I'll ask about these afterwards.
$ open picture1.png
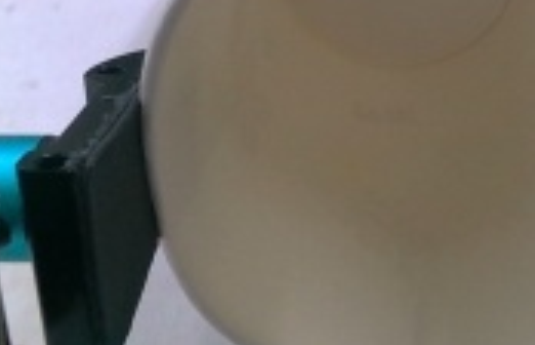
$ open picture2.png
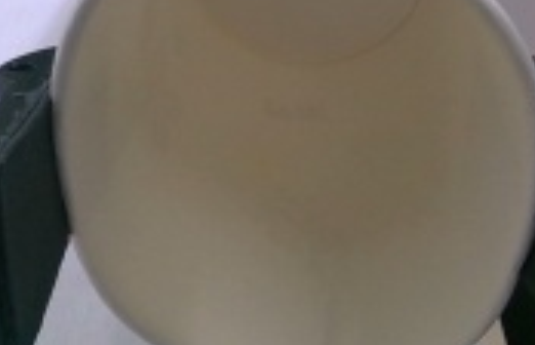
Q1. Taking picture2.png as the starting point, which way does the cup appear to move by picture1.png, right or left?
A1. right

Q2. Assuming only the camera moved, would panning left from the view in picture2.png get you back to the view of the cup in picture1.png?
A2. yes

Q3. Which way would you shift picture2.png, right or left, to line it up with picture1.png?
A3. right

